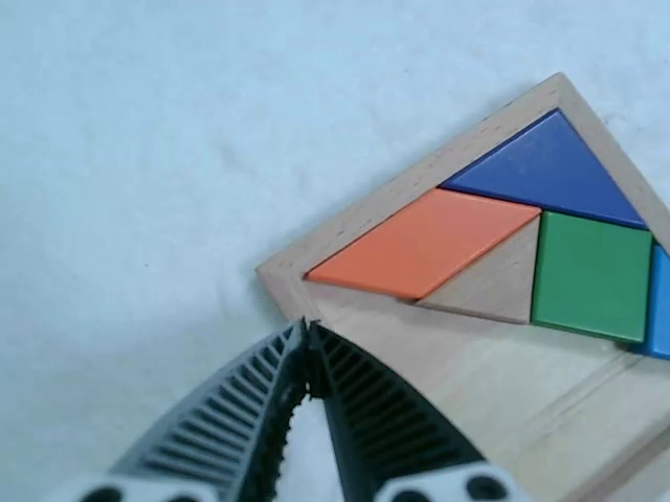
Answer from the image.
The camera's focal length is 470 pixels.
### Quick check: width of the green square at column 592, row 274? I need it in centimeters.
3.4

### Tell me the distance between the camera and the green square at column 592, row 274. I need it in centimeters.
14.3

